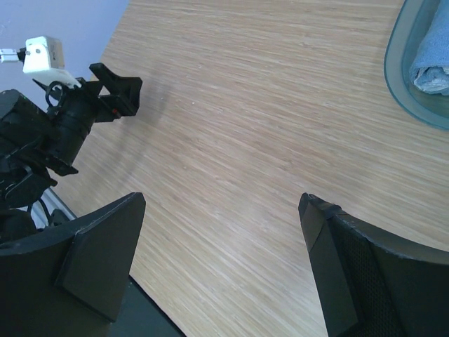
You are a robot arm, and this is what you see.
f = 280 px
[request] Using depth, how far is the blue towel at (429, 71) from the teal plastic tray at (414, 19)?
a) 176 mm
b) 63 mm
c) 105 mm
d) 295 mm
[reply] b)
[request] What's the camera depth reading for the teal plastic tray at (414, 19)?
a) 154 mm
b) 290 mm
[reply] b)
